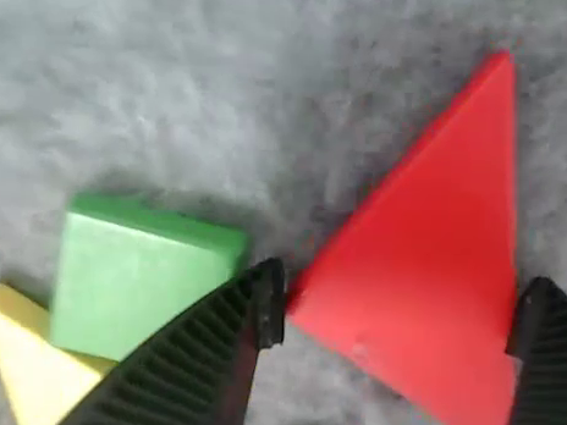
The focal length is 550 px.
The green square at x=144, y=270 and the red triangle at x=455, y=215 sit about 2.5 inches from each other.
Seen from the camera, the green square at x=144, y=270 lies at a depth of 4.7 inches.
By my estimate, the red triangle at x=455, y=215 is 4.2 inches from the camera.
The distance from the camera to point x=469, y=128 comes out to 4.0 inches.
From where the picture was taken, point x=122, y=90 is about 4.4 inches away.
The z-distance from the camera to point x=201, y=94 is 4.4 inches.
Point x=545, y=79 is at a depth of 4.2 inches.
As the crow flies, point x=485, y=131 to point x=325, y=123 is 1.2 inches.
